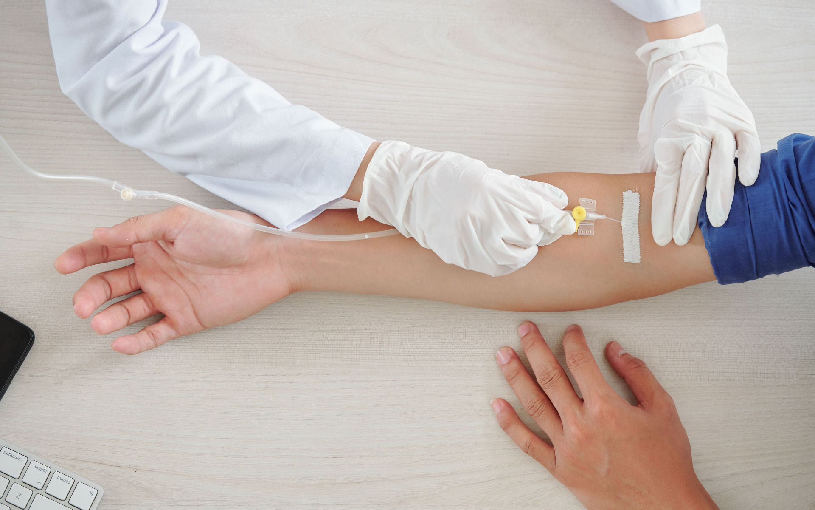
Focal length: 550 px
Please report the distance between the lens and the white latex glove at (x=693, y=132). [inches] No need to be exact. 20 inches
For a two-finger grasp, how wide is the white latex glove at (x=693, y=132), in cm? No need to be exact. 11 centimeters
